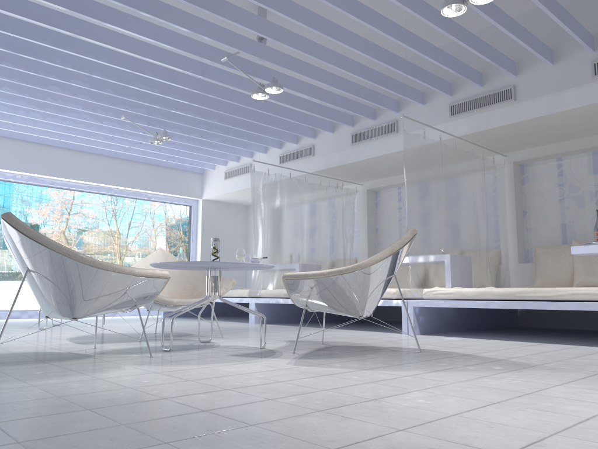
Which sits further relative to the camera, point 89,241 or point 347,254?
point 89,241

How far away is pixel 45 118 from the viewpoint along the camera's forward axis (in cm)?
639

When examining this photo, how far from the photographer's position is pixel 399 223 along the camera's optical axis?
7.39m

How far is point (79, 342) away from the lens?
369 cm

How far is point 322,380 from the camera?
207cm

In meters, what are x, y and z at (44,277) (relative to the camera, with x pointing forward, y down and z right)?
(2.66, 0.27, -1.30)

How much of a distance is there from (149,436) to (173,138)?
6.32 m

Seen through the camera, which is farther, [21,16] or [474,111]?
[474,111]

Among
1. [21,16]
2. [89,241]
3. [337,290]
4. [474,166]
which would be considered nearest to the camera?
[337,290]

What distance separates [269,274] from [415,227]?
2.25 meters

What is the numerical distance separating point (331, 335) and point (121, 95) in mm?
3423

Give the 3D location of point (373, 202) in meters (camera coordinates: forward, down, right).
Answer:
(7.71, -0.33, 1.11)

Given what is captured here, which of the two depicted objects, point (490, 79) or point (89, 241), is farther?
point (89, 241)

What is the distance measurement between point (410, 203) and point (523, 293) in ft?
4.27

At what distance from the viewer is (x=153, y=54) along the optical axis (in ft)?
15.5

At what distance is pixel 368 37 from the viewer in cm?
555

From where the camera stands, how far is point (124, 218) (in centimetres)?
995

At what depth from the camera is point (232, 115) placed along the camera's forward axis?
6167 millimetres

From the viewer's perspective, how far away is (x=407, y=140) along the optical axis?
475 cm

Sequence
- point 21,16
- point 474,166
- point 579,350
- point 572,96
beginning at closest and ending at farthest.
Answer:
point 579,350, point 21,16, point 572,96, point 474,166

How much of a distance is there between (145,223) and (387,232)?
510 cm

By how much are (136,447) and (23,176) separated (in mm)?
7153

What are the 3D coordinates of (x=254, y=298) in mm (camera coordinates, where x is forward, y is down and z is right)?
(6092, 869, -526)
